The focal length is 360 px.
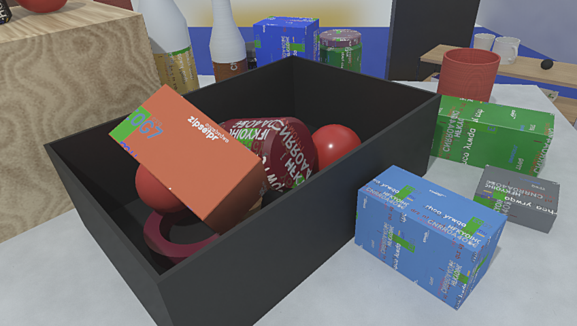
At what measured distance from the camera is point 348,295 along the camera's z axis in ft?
1.15

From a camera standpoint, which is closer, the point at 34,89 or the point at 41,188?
the point at 34,89

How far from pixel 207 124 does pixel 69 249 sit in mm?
253

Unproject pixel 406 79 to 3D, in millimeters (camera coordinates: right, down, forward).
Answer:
(698, -497, 2121)

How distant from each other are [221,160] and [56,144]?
21.8cm

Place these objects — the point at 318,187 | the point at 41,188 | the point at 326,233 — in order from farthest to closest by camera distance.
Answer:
the point at 41,188 > the point at 326,233 > the point at 318,187

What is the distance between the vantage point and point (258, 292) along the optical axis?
0.32m

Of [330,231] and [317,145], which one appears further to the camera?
[317,145]

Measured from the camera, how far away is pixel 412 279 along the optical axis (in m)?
0.36

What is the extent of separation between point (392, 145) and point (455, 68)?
0.839 ft

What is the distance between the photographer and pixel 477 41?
1.47m

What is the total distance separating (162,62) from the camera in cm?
54.9

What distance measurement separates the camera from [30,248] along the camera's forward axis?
42.5 cm

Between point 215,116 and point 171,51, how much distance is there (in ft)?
0.41

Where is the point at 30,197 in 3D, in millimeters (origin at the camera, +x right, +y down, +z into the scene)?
(-316, 42, 441)

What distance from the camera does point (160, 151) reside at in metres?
0.31

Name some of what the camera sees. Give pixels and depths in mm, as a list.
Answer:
- box [519,197]: 413 mm

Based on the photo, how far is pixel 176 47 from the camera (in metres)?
0.55
